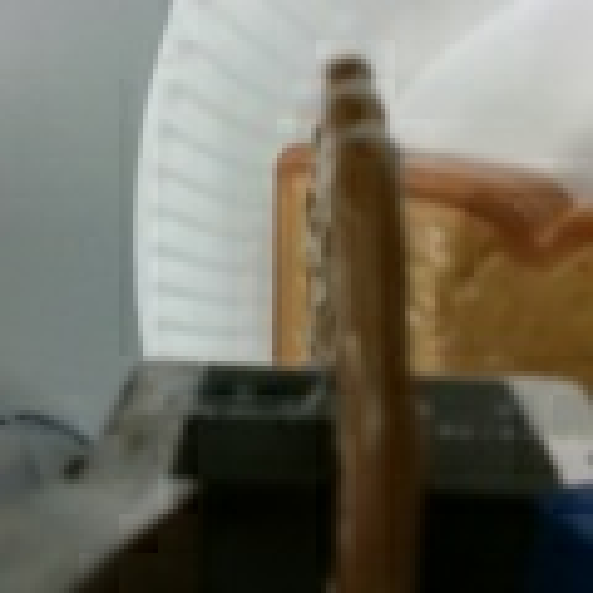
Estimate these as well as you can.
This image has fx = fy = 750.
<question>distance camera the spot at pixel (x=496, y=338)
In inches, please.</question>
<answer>About 4.2 in</answer>
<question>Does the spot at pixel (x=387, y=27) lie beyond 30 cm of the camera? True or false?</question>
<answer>False</answer>
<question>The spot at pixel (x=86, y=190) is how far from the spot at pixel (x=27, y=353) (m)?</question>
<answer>About 0.084 m</answer>
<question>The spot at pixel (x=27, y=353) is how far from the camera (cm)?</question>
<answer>About 27.4 cm</answer>
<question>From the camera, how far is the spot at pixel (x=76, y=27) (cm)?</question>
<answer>About 19.7 cm</answer>
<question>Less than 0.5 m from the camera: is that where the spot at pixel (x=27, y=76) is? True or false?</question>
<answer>True</answer>
